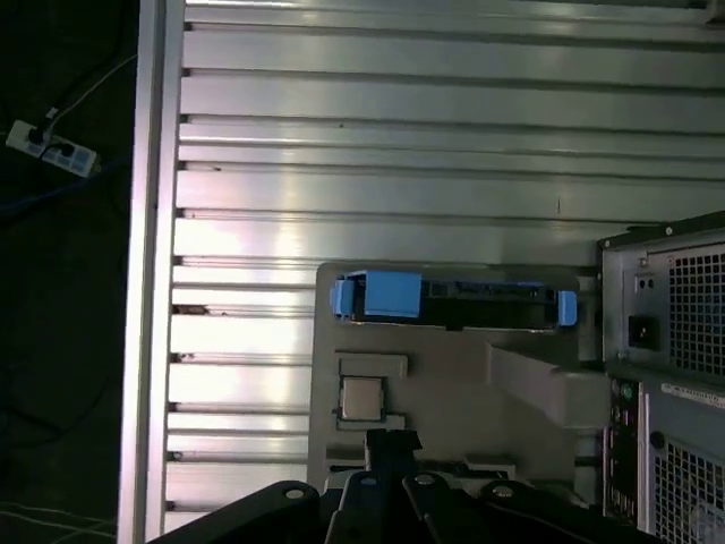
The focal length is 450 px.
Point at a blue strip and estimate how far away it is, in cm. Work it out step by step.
Location: (568, 297)
Edges: (566, 291), (568, 325)
Span in pixels = sqrt((568 - 566)^2 + (325 - 291)^2) = 34 px
True span ≈ 1.6 cm
Distance from the camera = focal length * true span / span in pixels = 450 * 1.6 / 34 = 21.2 cm
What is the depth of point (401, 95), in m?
0.38
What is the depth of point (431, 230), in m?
0.38
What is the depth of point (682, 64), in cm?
39.0
